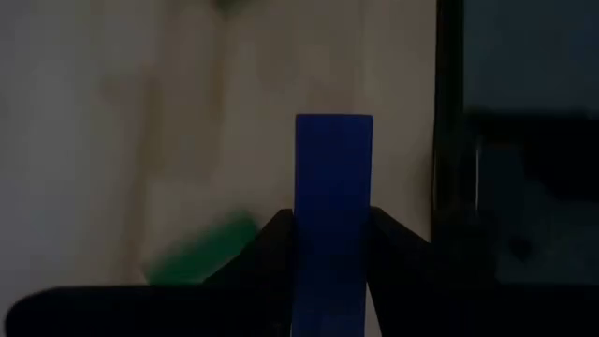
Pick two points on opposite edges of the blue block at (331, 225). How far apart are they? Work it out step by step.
Real size ≈ 2.0 cm
Edges: (297, 224), (365, 227)
Size in pixels = √((365 − 297)² + (227 − 224)²) = 68 px
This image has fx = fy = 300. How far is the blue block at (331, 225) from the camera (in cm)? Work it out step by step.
Distance = focal length × real size ÷ size in pixels = 300 × 2.0 ÷ 68 = 8.8 cm
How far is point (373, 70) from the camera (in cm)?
20.7
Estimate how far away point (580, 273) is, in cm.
18.6
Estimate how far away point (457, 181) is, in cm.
19.5
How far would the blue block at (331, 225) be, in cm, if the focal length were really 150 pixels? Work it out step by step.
Distance = focal length × real size ÷ size in pixels = 150 × 2.0 ÷ 68 = 4.4 cm
